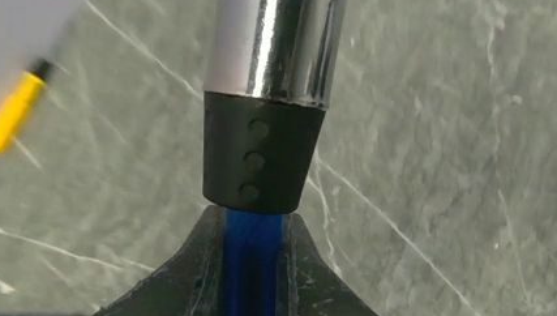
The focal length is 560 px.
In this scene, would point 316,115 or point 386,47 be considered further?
point 386,47

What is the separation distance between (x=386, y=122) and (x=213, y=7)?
207mm

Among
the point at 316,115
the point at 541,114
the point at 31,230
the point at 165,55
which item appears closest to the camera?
the point at 316,115

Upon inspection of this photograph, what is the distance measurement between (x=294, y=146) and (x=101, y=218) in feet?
1.419

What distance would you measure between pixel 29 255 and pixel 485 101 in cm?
42.5

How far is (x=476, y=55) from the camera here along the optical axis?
1.643 feet

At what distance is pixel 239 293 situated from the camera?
0.114 meters

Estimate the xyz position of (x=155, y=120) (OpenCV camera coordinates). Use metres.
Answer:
(-0.114, -0.035, 0.526)

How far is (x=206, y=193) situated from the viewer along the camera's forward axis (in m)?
0.114

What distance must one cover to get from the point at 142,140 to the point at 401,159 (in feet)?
0.768

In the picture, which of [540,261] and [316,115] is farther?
[540,261]

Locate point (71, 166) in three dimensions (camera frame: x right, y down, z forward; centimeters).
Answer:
(-19.2, 0.8, 52.4)

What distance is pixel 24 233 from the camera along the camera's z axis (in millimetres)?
511

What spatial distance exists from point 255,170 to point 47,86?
19.89 inches

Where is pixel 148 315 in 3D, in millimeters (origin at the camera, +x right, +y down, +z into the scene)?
(-18, 22, 80)

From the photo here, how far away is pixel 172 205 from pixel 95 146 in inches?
3.83

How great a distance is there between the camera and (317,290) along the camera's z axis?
9.2cm

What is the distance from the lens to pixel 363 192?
1.567ft

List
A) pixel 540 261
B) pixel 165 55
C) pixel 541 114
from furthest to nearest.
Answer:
pixel 165 55, pixel 541 114, pixel 540 261

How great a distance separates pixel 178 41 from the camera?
54.9 centimetres

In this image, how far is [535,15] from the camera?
1.654 ft

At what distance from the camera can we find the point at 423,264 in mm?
453

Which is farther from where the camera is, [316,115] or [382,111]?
[382,111]
